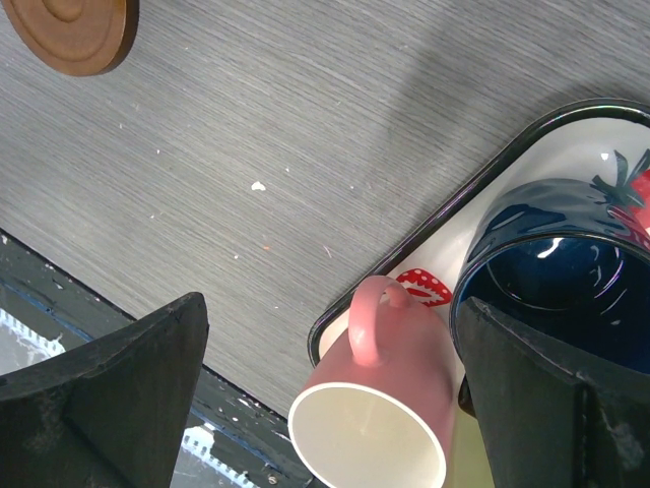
The z-distance from the camera to pixel (596, 400) is 6.7 centimetres.
Between pixel (211, 387) and pixel (648, 167), the one closer to the camera is pixel (648, 167).
As the crow flies, pixel (211, 387) to pixel (95, 160) is 22.4 centimetres.
The photo places pixel (638, 72) at a depth of 20.0 centimetres.
Looking through the camera, pixel (369, 28) is about 23.7 centimetres away.
Judging by eye, pixel (84, 55) is 30.2 centimetres from the camera.
The distance between the lens and pixel (95, 160) is 35.1 centimetres.
